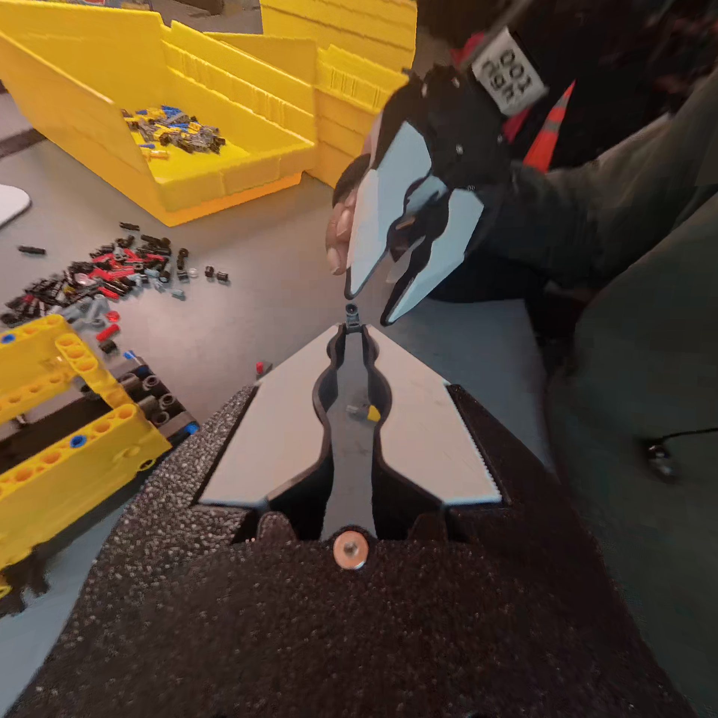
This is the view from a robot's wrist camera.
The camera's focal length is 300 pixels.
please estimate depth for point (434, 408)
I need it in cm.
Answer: It's roughly 8.8 centimetres from the lens.
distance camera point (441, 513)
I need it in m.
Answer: Around 0.063 metres.
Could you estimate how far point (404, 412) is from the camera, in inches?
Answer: Estimated at 3.4 inches.
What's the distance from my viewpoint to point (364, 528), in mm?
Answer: Approximately 168 millimetres.
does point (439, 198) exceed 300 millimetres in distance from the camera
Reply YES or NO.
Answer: NO
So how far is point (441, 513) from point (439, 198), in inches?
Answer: Estimated: 7.0 inches.
